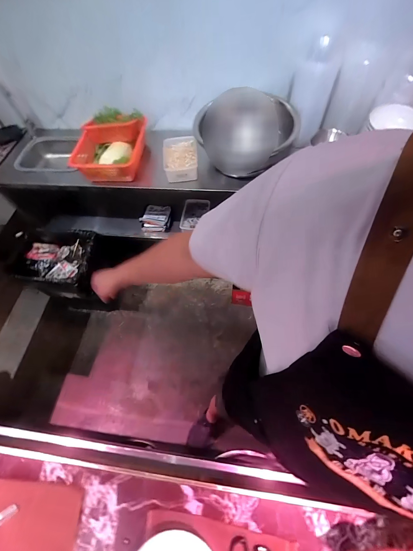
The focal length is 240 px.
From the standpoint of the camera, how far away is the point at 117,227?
1.30 m

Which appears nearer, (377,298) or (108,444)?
(377,298)

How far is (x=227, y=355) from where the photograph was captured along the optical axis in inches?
55.82

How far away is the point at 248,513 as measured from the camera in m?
0.50

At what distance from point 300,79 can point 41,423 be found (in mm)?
2042

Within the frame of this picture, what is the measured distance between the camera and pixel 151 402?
1.31 metres

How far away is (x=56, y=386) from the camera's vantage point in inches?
59.11

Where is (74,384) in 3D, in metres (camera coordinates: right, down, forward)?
(-0.758, 0.626, 1.405)

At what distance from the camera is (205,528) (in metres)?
0.49

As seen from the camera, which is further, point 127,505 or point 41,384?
point 41,384

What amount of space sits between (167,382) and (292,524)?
979mm

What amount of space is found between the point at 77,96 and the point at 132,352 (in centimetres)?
131.7

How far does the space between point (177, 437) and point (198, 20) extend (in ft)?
5.02

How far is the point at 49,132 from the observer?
1.31 meters

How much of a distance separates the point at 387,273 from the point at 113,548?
0.70 metres

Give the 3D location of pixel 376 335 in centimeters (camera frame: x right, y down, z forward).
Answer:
(13.3, 4.7, 19.1)

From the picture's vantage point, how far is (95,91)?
39.48 inches

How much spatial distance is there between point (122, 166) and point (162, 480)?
975mm

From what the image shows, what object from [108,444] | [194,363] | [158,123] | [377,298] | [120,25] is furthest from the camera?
[194,363]

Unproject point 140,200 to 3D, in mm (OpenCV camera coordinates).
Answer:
(-357, -404, 1308)

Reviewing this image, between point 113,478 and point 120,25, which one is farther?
point 120,25

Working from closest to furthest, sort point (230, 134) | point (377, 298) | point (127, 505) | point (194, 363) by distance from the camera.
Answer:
point (377, 298) → point (127, 505) → point (230, 134) → point (194, 363)

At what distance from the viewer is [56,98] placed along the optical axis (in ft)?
3.60
